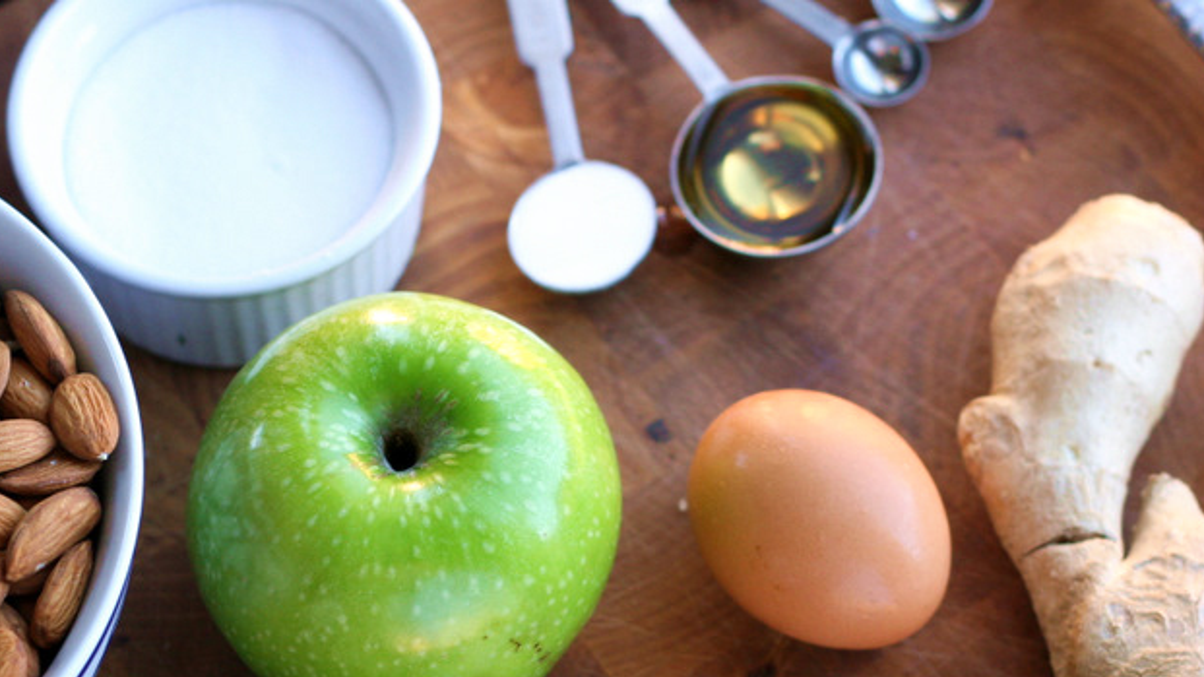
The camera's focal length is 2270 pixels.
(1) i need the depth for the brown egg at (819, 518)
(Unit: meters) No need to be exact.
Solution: Approx. 0.42 meters
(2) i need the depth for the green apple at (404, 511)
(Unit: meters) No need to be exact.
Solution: Approx. 0.39 meters
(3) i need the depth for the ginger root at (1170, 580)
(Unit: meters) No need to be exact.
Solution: Approx. 0.44 meters
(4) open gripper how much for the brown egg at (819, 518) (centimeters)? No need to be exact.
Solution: Approx. 4 centimeters
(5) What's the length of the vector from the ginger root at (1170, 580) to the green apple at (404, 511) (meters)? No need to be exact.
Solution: Approx. 0.15 meters
